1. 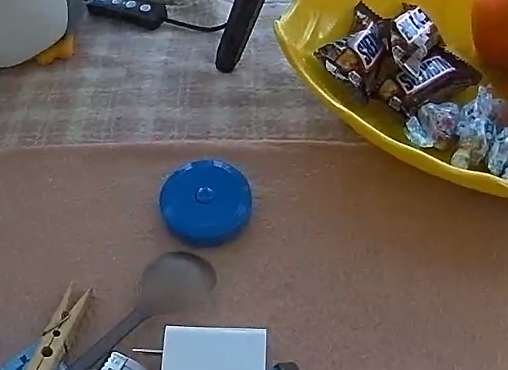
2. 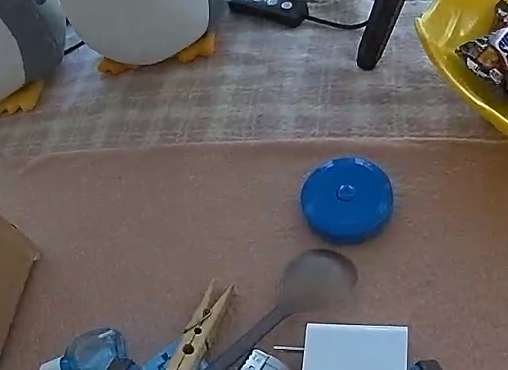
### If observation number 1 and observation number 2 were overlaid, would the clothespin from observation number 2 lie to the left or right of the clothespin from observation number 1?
Right

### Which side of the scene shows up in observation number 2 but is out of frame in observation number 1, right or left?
Left

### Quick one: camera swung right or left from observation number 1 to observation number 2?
Left

